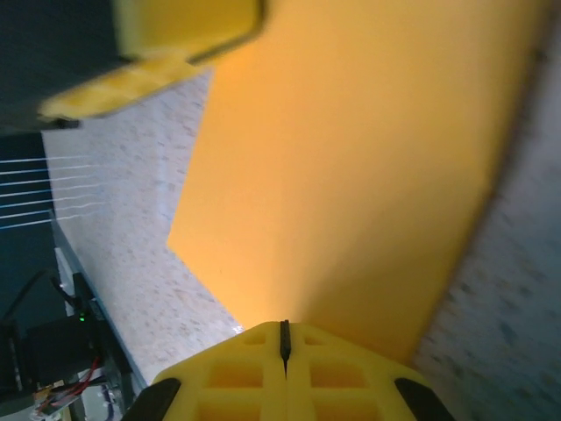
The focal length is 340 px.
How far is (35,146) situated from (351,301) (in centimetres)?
63.3

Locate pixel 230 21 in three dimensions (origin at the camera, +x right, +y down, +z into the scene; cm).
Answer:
(-1.3, -4.9, 8.6)

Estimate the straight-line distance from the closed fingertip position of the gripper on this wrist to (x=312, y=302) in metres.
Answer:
0.014

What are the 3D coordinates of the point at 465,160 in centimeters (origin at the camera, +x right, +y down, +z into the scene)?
(3.3, -1.0, 6.2)

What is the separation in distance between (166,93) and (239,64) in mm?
60

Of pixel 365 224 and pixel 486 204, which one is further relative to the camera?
pixel 365 224

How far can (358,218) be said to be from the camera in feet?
0.273

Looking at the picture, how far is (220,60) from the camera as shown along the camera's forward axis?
0.364 ft

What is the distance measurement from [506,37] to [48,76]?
87 mm

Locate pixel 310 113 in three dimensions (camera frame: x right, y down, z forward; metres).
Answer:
(0.007, -0.026, 0.088)

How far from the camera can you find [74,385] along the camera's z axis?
14.06 inches

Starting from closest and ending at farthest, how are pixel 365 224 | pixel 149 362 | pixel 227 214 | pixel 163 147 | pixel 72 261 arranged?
pixel 365 224, pixel 227 214, pixel 163 147, pixel 149 362, pixel 72 261

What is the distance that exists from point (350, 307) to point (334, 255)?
0.047ft

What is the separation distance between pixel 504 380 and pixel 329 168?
5.7 centimetres

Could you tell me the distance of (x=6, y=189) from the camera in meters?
0.547

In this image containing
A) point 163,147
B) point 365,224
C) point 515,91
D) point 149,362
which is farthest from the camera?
point 149,362

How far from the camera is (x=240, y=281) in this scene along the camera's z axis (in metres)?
0.132

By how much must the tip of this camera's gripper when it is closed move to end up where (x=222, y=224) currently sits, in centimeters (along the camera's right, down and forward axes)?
(-2.5, -3.1, 4.1)

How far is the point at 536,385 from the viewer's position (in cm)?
5.9

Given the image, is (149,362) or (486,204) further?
(149,362)

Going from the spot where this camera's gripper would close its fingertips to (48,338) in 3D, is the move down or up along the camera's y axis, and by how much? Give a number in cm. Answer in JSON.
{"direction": "down", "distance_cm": 9.3}

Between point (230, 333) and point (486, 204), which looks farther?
point (230, 333)

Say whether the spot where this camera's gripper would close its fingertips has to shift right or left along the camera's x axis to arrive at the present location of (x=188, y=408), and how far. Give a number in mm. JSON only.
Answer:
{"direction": "left", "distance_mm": 17}

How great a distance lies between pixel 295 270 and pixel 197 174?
64 millimetres

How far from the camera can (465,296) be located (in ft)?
0.218

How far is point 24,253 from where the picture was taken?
0.596 metres

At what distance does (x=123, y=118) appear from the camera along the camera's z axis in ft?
0.676
